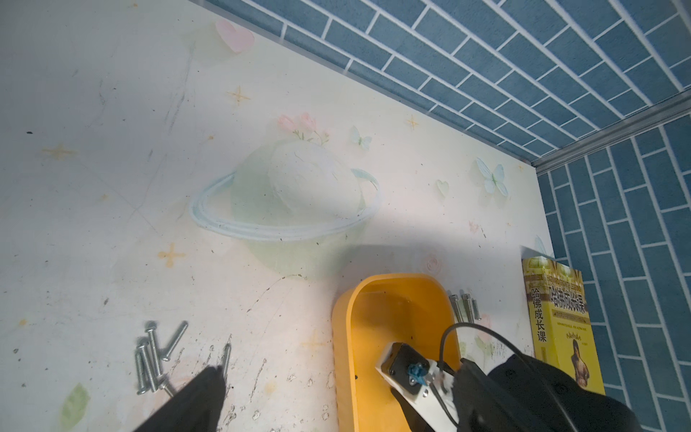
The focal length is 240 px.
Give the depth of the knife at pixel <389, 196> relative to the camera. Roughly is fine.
No knife in view.
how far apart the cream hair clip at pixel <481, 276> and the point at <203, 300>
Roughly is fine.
Not in frame.
If I'm looking through this camera, how far away is the screws at pixel <153, 341>? Roughly is fine.
9 in.
